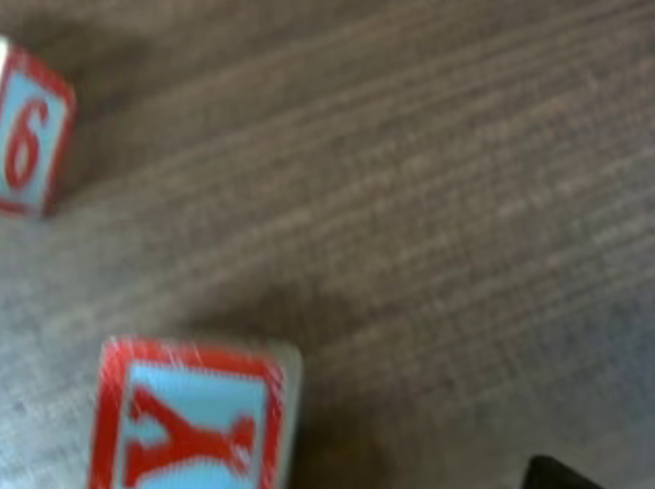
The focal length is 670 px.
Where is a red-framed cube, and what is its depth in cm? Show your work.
Location: (197, 397)
Endpoints: (96, 432), (287, 454)
Span in the image = sqrt((287 - 96)^2 + (454 - 432)^2) = 192 px
Physical span ≈ 3.2 cm
Depth = focal length * physical span / span in the image = 670 * 3.2 / 192 = 11.2 cm
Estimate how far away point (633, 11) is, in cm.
13.2
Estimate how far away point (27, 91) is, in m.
0.128
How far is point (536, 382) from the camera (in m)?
0.129
